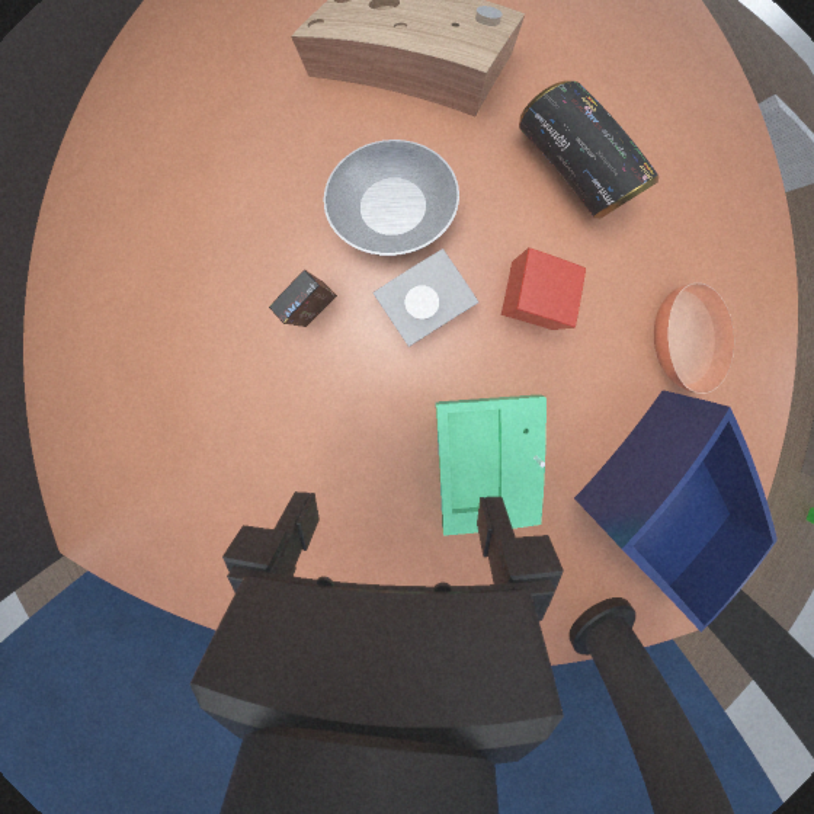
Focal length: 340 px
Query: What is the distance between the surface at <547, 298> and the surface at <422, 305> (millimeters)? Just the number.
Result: 89
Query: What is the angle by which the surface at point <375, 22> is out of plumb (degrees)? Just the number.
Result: 90
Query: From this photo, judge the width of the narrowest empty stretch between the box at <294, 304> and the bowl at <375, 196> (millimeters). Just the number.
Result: 34
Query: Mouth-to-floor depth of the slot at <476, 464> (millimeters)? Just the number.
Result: 9
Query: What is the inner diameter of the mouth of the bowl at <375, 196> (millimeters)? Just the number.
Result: 100
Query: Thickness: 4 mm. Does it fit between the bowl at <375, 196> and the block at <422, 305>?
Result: Yep
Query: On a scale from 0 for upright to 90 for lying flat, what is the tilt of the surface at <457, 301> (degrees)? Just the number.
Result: 90
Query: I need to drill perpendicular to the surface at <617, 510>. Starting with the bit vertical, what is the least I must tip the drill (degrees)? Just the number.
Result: 90
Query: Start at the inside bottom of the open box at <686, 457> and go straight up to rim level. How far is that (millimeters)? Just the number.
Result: 85
